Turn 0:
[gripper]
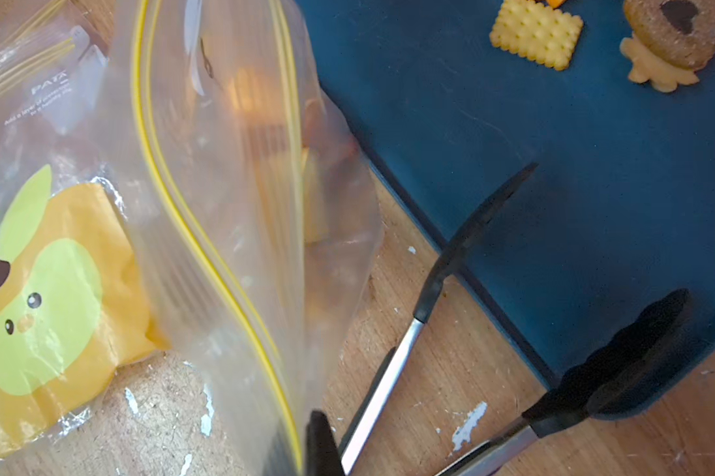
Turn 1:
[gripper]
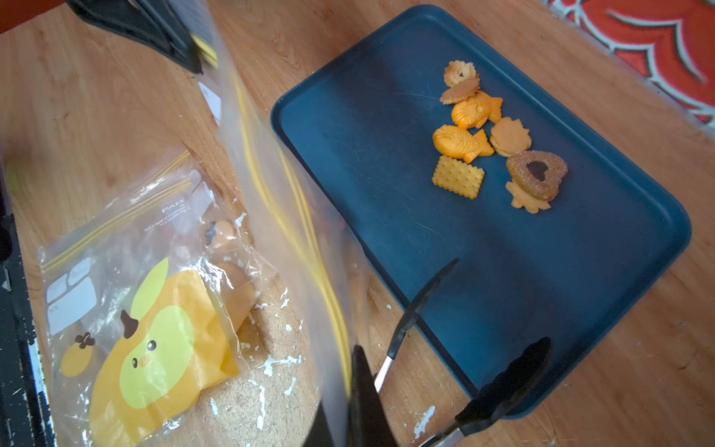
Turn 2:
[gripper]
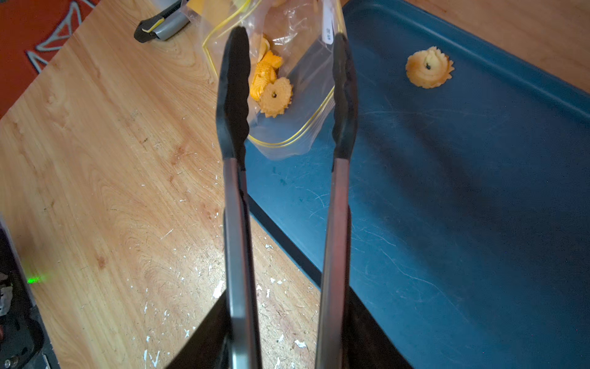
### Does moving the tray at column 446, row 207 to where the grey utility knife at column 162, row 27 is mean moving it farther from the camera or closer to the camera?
farther

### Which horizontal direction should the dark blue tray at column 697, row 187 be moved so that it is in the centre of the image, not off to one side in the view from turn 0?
left

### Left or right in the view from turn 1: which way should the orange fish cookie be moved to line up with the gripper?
left

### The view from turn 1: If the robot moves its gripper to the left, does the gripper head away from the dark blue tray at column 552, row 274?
yes

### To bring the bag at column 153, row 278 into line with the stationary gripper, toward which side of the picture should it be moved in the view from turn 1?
right

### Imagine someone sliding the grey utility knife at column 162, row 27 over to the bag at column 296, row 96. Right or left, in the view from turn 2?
right

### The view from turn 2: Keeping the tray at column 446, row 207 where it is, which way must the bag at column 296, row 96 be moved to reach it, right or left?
right

